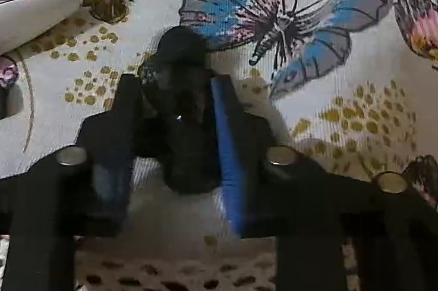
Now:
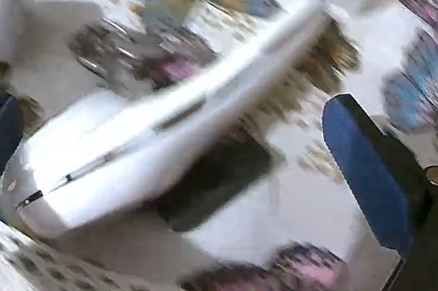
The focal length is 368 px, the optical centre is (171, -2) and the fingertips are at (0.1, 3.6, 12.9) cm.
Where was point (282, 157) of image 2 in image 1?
[40, 89]
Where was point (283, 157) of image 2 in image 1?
[42, 89]
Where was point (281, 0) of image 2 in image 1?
out of view
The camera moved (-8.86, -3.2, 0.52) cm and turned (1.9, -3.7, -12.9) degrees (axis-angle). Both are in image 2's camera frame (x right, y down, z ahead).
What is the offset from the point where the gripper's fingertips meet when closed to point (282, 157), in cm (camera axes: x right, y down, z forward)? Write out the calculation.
Same point in image 1: (40, 89)
Lens distortion: too large to triangulate
Depth by eye ≈ 12.7 cm
Right of the camera ≈ 4.2 cm
Down from the camera ≈ 6.1 cm
Offset = (right, down, depth) - fingertips = (4.2, 6.1, 12.7) - (0.1, 3.6, 12.9) = (4.1, 2.5, -0.2) cm
Between the fingers? no
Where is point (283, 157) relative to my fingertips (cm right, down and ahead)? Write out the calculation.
Same point in image 1: (42, 89)
Lens distortion: too large to triangulate
Depth by eye ≈ 12.6 cm
Right of the camera ≈ 4.3 cm
Down from the camera ≈ 6.1 cm
Offset = (right, down, depth) - fingertips = (4.3, 6.1, 12.6) - (0.1, 3.6, 12.9) = (4.2, 2.5, -0.3) cm
Between the fingers? no
